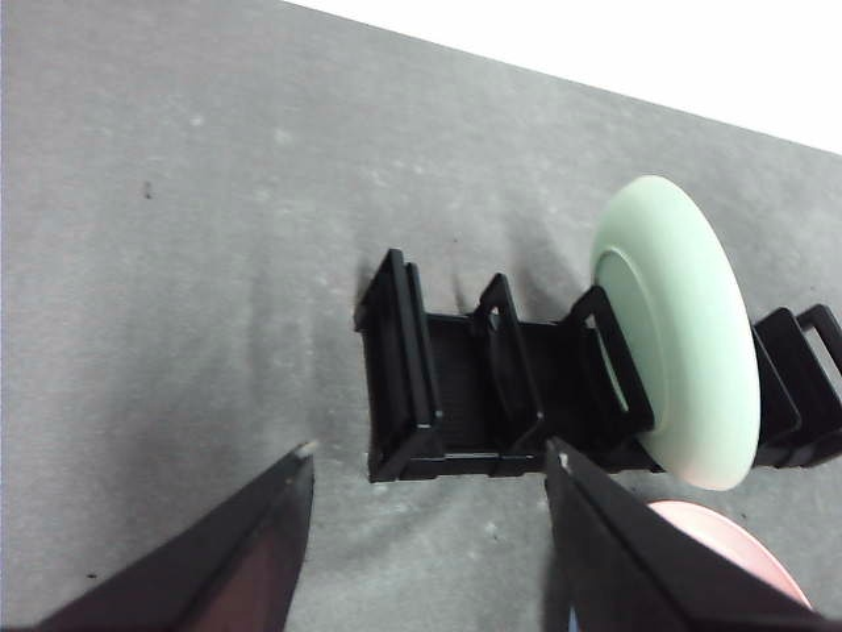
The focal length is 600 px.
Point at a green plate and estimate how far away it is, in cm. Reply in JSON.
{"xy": [678, 329], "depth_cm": 30.6}
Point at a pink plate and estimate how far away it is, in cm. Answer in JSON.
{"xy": [718, 532], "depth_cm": 41.0}
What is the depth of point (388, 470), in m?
0.352
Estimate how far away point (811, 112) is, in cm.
87.3
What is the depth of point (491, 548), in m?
0.367
